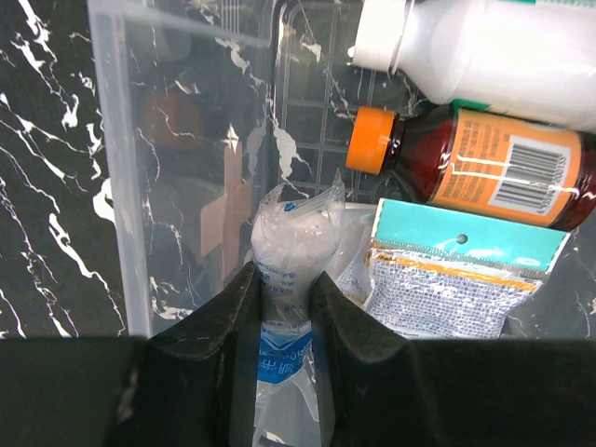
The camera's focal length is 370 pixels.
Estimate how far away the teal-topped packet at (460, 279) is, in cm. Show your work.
Actual size ≈ 7.5 cm
Opposite edges: (368, 262), (533, 293)
Size in pixels = √((533 - 368)² + (293 - 262)²) = 168 px
Depth = focal length × actual size / size in pixels = 370 × 7.5 / 168 = 16.5 cm
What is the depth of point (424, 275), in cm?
16.8
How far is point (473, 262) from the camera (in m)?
0.161
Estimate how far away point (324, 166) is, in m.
0.202
